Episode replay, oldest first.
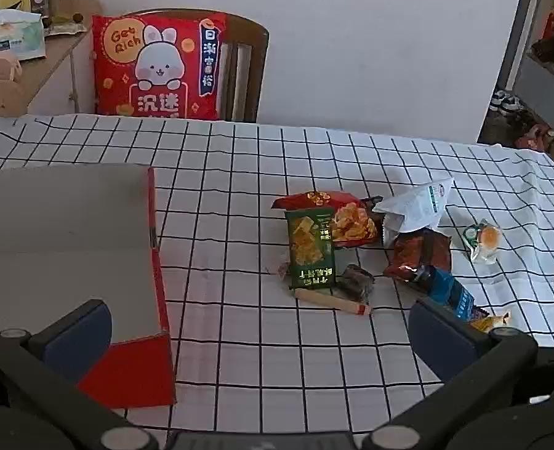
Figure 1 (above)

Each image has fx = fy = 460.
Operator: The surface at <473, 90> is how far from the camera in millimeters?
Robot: 1406 mm
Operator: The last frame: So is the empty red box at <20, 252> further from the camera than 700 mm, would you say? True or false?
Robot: false
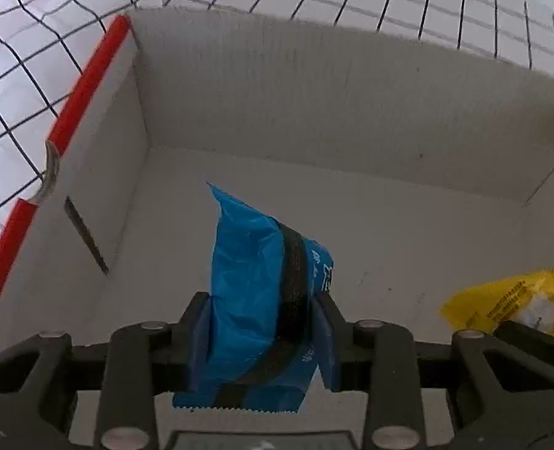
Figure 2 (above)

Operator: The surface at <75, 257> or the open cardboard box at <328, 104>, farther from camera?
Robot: the open cardboard box at <328, 104>
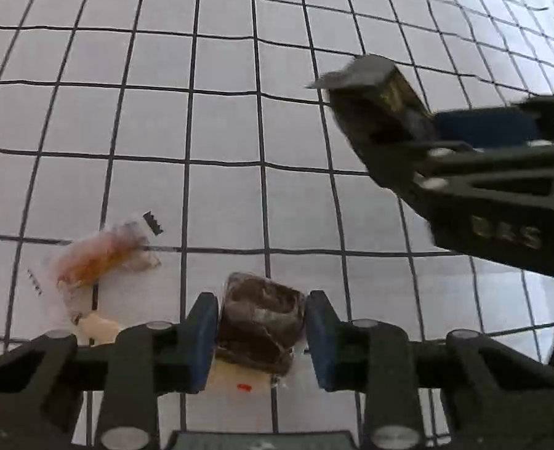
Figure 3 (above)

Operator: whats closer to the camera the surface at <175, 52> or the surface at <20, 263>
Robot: the surface at <20, 263>
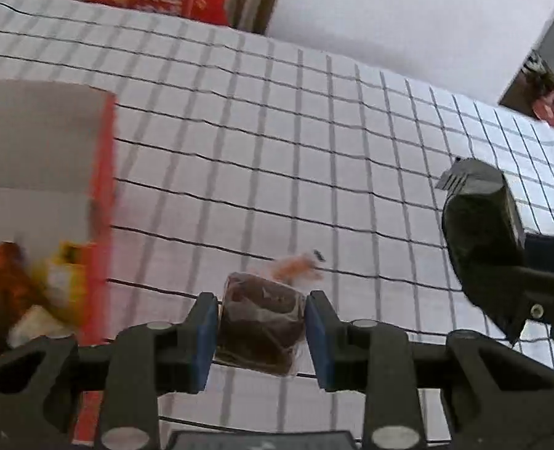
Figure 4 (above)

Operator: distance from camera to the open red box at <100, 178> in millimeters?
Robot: 251 mm
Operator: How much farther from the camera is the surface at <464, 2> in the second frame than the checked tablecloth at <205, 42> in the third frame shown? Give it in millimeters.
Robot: 153 mm
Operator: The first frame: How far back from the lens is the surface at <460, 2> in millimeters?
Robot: 1204 mm
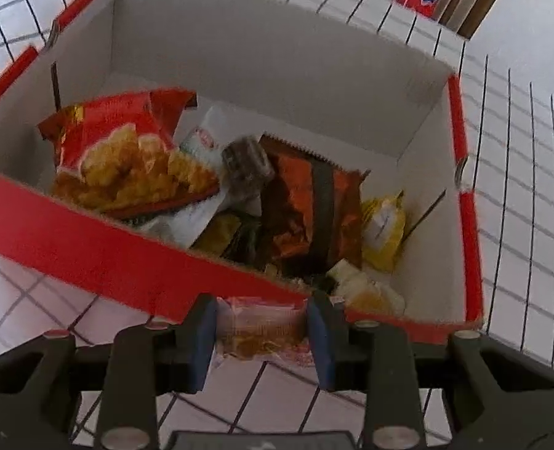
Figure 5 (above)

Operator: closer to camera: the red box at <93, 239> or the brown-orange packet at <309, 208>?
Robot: the red box
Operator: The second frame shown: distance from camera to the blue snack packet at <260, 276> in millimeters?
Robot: 140 mm
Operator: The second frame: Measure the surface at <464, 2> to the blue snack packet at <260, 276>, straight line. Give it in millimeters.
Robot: 420 mm
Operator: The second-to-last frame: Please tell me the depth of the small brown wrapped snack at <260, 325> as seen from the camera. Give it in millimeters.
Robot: 141 mm
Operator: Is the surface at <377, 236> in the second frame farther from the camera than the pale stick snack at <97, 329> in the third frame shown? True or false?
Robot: true
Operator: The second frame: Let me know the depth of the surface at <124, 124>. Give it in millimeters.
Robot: 244 mm
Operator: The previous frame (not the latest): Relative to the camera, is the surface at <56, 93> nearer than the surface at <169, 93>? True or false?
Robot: true
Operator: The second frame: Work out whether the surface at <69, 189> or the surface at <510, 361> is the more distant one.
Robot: the surface at <69, 189>
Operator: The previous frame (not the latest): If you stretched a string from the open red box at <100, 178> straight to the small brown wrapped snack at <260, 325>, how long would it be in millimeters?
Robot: 156 mm
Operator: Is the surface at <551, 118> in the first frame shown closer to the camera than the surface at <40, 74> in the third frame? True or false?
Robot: false
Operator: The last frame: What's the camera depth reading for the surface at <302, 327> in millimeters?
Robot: 138 mm
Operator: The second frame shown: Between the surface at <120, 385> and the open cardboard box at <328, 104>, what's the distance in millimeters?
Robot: 211 mm
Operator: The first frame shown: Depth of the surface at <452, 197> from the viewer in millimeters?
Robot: 646 mm
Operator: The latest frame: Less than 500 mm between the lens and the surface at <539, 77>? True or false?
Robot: false
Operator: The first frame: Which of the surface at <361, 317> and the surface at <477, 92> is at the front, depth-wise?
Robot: the surface at <361, 317>
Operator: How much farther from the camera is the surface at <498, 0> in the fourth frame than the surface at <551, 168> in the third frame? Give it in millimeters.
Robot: 978 mm
